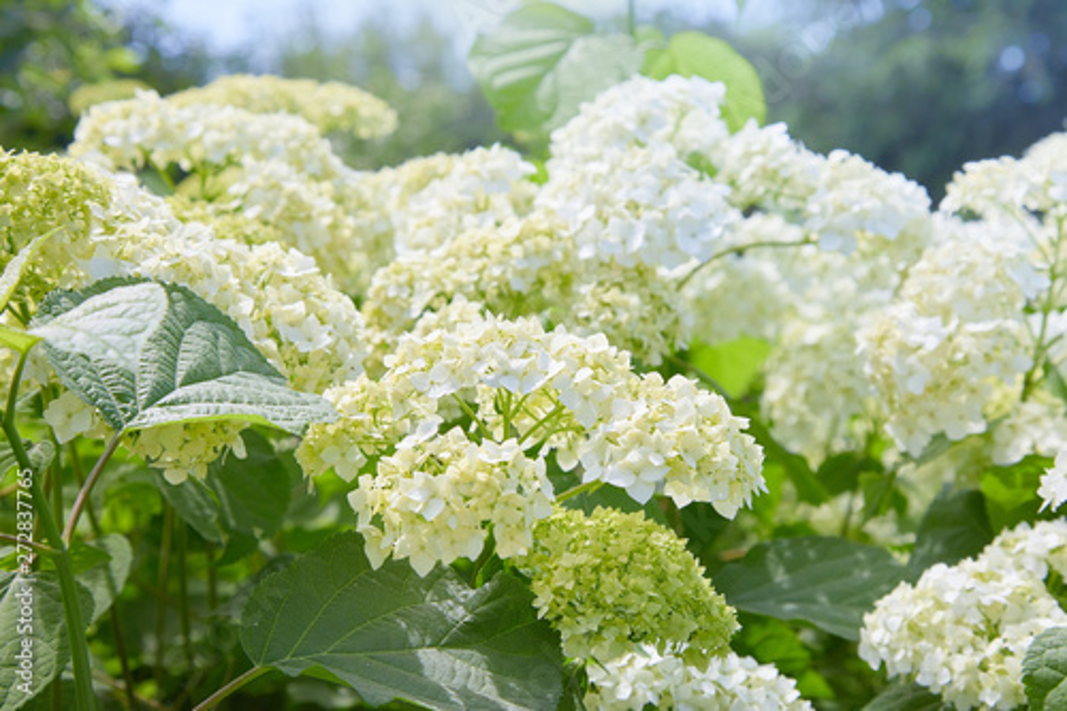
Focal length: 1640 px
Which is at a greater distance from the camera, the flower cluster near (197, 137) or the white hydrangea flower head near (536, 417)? The flower cluster
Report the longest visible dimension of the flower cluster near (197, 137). 133 mm
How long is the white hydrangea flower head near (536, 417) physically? 157 mm
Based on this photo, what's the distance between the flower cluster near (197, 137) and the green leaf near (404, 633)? 361 mm
